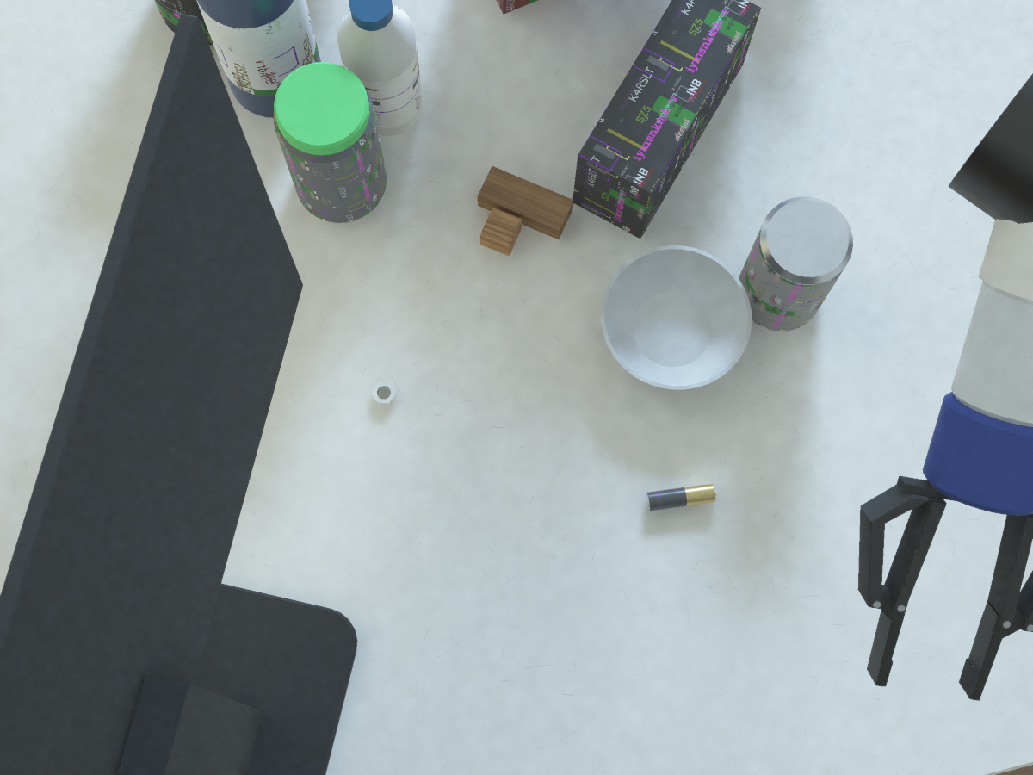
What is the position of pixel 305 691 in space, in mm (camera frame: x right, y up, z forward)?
(-153, -219, 1134)

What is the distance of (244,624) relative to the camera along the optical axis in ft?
3.76

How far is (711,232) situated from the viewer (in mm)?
1237

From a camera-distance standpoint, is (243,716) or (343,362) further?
(343,362)

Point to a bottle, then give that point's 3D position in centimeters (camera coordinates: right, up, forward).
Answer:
[384,61], at (-9.6, 23.7, 114.0)

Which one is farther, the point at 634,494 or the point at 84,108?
the point at 84,108

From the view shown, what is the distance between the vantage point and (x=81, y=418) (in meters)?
0.67

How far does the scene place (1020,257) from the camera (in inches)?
33.36

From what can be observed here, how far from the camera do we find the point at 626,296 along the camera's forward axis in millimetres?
1208

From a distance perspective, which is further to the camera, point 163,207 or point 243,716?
point 243,716

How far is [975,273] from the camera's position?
4.034 ft

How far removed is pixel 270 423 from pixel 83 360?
1.742ft

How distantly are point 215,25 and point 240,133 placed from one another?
1.090 ft

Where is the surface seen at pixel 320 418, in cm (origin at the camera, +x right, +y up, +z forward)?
(-14.9, -2.4, 119.6)

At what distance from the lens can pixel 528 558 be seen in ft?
3.84

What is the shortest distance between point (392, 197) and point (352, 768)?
0.44 metres

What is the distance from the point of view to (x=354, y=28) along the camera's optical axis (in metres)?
1.12

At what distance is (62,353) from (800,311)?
562 millimetres

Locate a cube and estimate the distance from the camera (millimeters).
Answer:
(500, 232), 1209 millimeters
